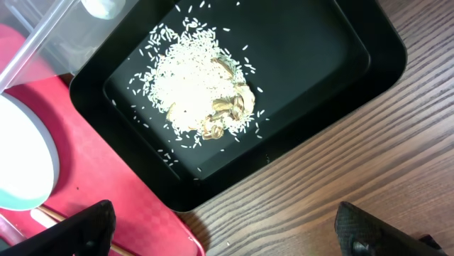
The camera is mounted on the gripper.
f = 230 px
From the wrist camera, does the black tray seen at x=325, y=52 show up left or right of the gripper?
Right
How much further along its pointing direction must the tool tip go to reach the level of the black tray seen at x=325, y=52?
157mm
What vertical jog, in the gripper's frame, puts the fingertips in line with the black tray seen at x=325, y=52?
Up 45mm
